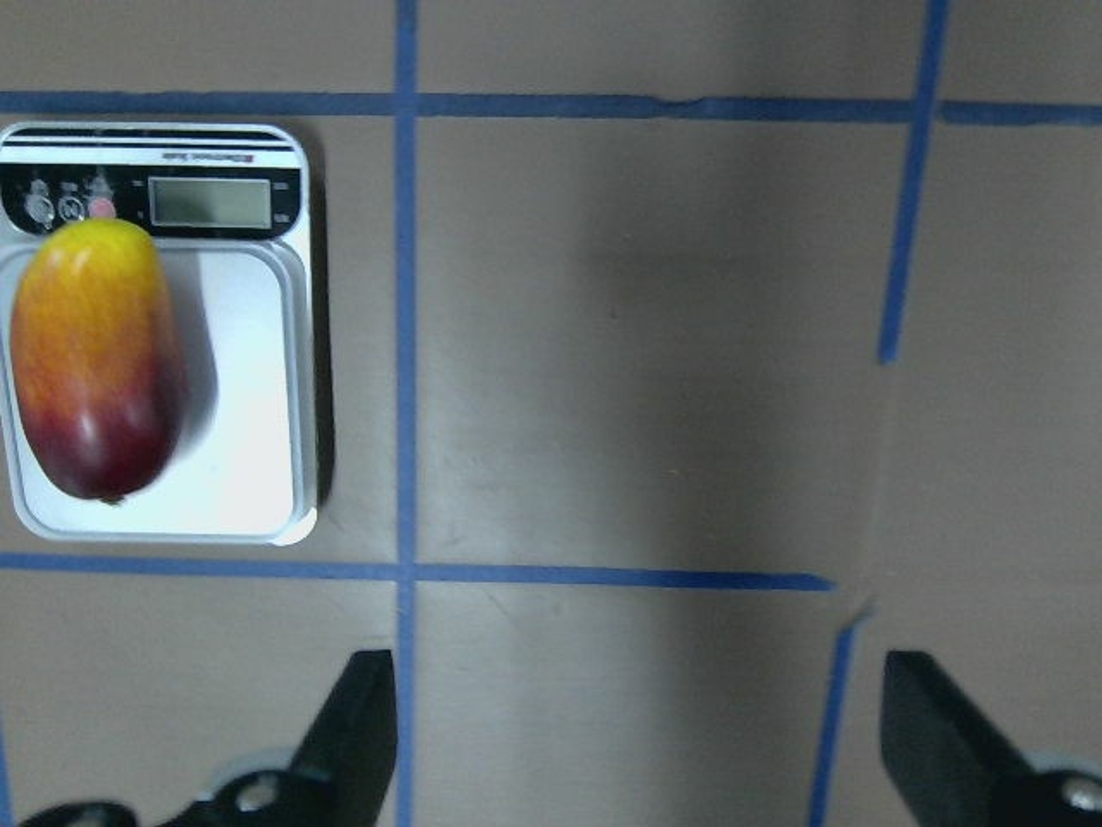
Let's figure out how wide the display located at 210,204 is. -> About 23 millimetres.
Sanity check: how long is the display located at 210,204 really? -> About 55 millimetres.
